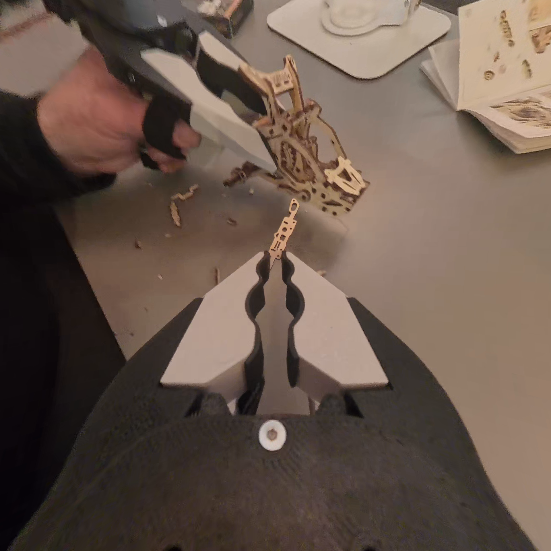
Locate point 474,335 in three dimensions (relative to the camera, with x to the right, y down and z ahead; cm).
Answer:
(15.1, 4.6, 17.6)

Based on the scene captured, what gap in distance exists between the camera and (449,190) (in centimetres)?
22.3

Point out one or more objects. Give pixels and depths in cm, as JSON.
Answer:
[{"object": "thin wooden strip", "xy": [284, 229], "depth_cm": 15.9}]

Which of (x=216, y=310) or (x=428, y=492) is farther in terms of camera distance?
(x=216, y=310)

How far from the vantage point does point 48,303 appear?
8.69 inches

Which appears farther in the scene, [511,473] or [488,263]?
[488,263]

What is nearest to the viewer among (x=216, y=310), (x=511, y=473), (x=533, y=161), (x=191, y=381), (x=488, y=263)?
(x=191, y=381)

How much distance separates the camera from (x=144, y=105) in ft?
0.53

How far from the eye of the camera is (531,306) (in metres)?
0.18

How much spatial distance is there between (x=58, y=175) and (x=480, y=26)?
43.5cm

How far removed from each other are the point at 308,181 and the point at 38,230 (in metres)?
0.30

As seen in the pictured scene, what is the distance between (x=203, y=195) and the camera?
10.00 inches

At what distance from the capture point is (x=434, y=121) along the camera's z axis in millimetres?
256

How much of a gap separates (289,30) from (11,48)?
508 mm

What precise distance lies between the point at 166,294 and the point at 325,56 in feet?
1.21

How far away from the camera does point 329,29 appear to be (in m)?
0.32

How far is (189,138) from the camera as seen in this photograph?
169mm

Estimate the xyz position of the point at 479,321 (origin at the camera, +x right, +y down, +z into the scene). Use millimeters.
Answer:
(158, 36, 178)
